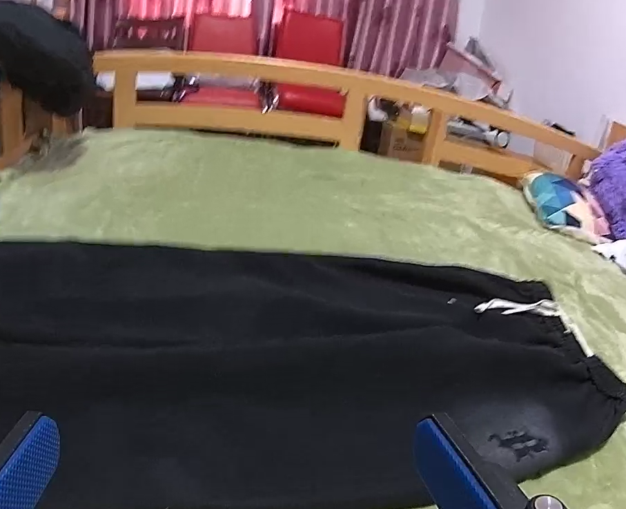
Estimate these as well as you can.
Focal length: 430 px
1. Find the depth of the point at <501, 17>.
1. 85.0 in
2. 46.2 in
1
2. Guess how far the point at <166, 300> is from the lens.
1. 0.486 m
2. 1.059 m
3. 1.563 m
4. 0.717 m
1
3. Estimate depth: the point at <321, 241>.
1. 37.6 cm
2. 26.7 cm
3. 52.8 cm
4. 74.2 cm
4
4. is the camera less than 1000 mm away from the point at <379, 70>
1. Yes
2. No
2
